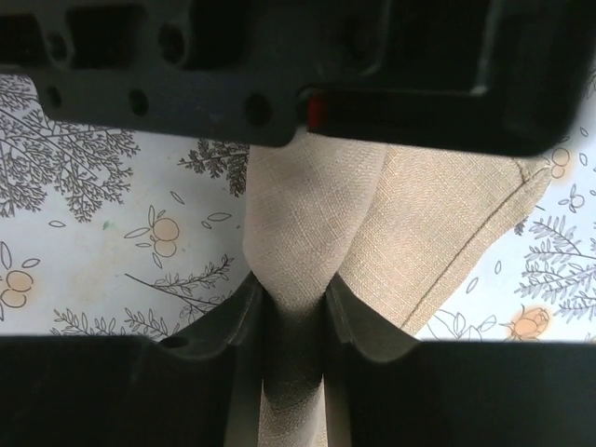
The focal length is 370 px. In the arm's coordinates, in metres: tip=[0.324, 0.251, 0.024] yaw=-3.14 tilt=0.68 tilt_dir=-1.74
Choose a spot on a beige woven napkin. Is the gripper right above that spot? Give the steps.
Beige woven napkin: at (400, 218)
Spot straight below the gripper: (294, 274)
Error right in the image: about 0.046 m
Error up in the image: about 0.022 m
Image right, in the arm's axes = (cos(yaw), sin(yaw)) = (cos(-3.14), sin(-3.14)) = (-1.000, -0.002)
Image up, in the arm's axes = (-sin(yaw), cos(yaw)) = (0.002, -1.000)
Move = error right * image right + error up * image up = 0.046 * (-1.000, -0.002) + 0.022 * (0.002, -1.000) = (-0.046, -0.022) m
New position = tip + move = (0.324, 0.251) + (-0.046, -0.022) = (0.278, 0.229) m
Distance to move = sqrt((-0.046)^2 + (-0.022)^2) = 0.051 m
Lined up (within 0.02 m)? 0.051 >= 0.02, so no
